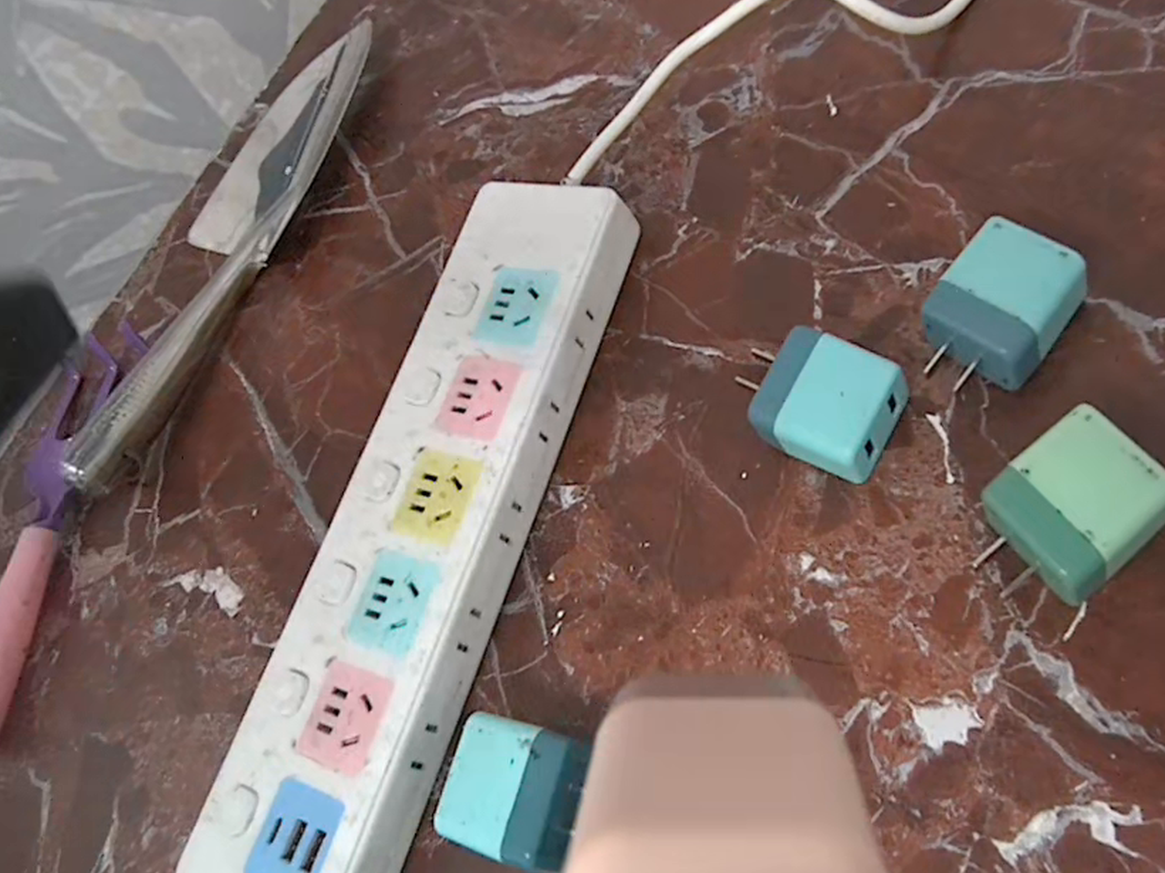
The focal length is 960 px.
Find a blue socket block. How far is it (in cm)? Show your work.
Location: (826, 408)
Opposite edges: (768, 375), (891, 431)
Span in pixels = √((891 - 768)² + (431 - 375)²) = 135 px
Real span ≈ 4.9 cm
Distance = focal length × real span / span in pixels = 960 × 4.9 / 135 = 34.8 cm
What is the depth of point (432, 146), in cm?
53.8
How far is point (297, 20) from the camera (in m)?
0.720
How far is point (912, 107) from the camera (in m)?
0.425
